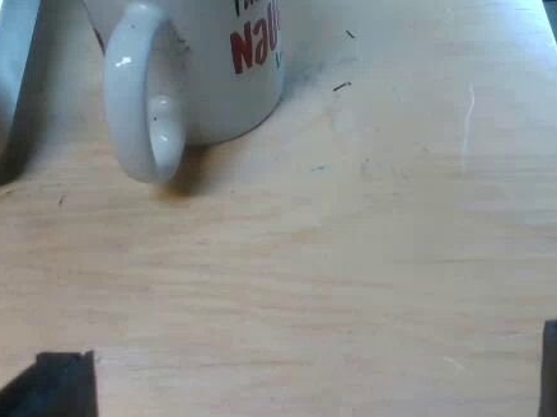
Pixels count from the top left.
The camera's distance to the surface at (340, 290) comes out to 31 cm.
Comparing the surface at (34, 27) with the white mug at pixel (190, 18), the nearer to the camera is the white mug at pixel (190, 18).
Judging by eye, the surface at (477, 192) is 34 cm from the camera.
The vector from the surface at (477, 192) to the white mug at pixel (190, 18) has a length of 14 cm.
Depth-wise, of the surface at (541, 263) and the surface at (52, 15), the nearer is the surface at (541, 263).
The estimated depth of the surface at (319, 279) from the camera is 32 cm.
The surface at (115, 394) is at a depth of 29 cm.
